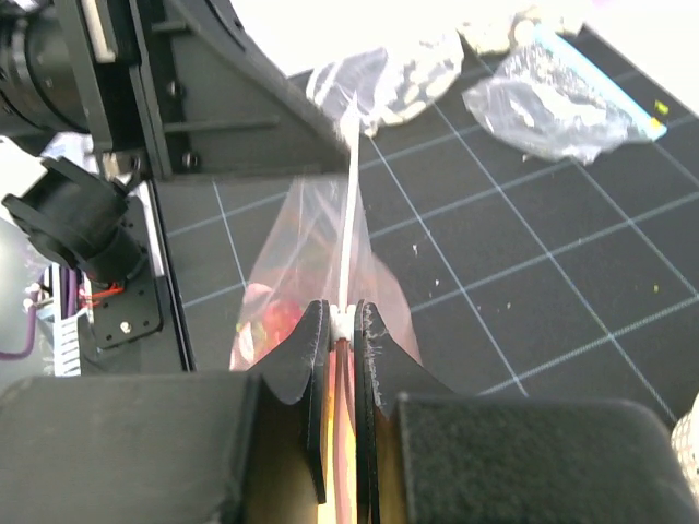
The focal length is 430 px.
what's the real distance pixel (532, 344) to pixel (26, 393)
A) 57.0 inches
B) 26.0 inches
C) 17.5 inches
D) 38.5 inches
C) 17.5 inches
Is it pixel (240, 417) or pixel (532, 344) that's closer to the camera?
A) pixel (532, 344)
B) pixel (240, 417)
B) pixel (240, 417)
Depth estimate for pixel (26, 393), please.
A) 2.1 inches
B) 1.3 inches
B) 1.3 inches
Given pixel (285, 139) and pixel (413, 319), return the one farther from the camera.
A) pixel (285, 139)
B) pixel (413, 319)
B) pixel (413, 319)
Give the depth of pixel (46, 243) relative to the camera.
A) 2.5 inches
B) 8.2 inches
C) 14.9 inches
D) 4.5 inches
C) 14.9 inches
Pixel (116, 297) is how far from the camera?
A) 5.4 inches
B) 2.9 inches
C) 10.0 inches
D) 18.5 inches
D) 18.5 inches
